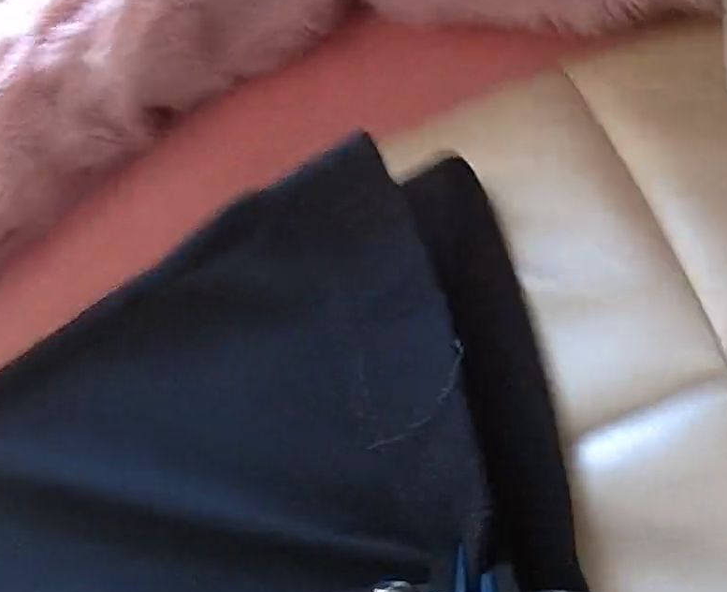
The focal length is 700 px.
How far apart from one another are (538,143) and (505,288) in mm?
68

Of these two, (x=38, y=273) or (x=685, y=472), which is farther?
(x=38, y=273)

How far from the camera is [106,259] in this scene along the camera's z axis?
1.207 feet

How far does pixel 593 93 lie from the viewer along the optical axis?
0.25m

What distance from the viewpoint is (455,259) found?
0.704ft

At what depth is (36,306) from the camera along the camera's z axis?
0.39m

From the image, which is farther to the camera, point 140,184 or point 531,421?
point 140,184

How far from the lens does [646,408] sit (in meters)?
0.18

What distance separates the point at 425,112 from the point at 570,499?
0.586ft

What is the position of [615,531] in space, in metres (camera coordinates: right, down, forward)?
(0.067, 0.062, 0.171)

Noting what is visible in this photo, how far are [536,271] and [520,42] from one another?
4.72 inches

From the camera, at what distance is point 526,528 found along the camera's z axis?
17.2 cm

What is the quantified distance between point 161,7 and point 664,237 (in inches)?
10.46

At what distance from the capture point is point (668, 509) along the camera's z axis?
0.17m

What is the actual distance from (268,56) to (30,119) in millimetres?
147

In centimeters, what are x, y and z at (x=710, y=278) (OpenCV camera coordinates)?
(10.3, -0.7, 19.2)

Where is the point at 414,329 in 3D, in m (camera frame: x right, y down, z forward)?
(0.015, 0.010, 0.205)

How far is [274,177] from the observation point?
12.72 inches

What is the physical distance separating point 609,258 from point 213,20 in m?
0.23

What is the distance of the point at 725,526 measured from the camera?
0.512ft

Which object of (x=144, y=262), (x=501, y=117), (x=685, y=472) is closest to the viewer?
(x=685, y=472)

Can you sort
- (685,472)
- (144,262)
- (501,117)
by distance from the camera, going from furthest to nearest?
1. (144,262)
2. (501,117)
3. (685,472)

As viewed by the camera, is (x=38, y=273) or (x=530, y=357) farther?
(x=38, y=273)
